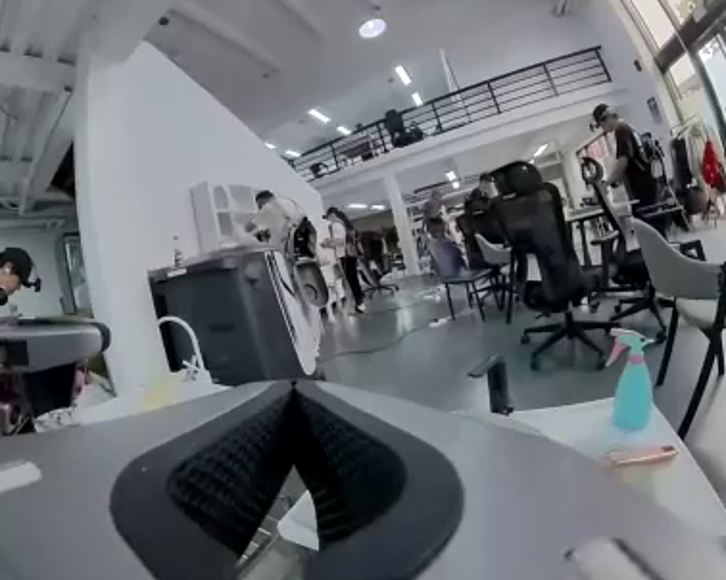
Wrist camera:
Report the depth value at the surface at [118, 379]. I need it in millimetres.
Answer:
1109 mm
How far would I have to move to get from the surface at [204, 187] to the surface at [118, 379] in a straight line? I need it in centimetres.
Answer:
196.1 cm
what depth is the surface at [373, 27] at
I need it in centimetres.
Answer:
412.1 cm
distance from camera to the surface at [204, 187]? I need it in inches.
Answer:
93.1 in
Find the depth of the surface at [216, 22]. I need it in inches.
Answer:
141.8 in
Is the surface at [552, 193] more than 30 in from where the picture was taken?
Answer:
yes
